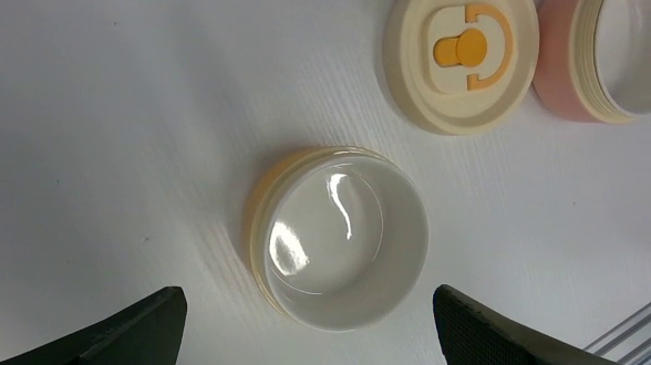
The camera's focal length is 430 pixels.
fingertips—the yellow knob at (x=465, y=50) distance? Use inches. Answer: 9.2
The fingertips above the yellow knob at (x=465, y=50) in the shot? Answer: no
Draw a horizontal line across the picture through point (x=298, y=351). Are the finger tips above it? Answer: yes
